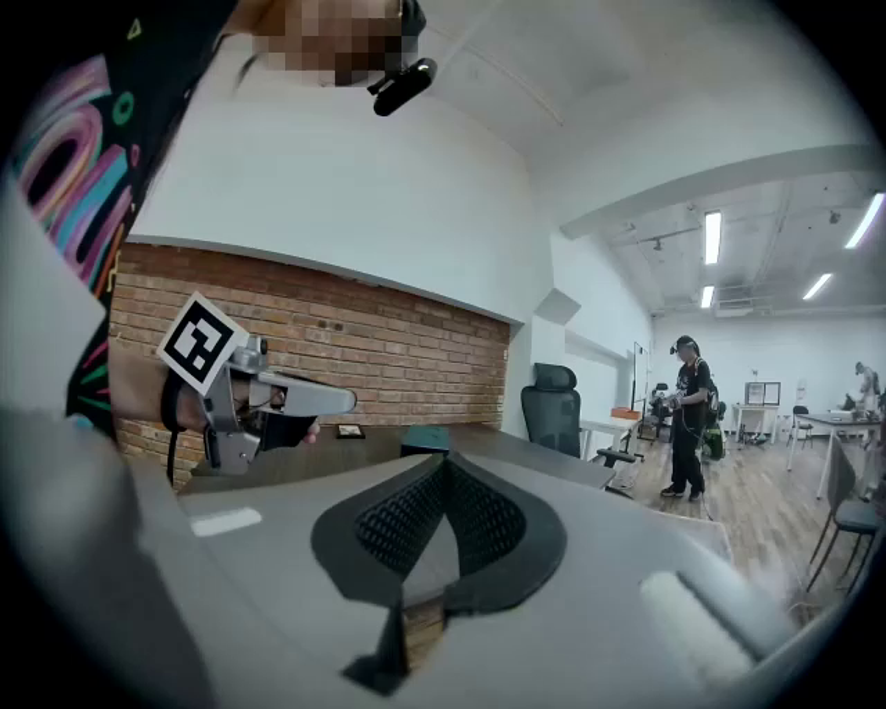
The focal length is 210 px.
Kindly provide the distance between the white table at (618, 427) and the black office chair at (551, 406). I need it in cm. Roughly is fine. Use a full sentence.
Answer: A string stretched from the white table at (618, 427) to the black office chair at (551, 406) would measure 75 cm.
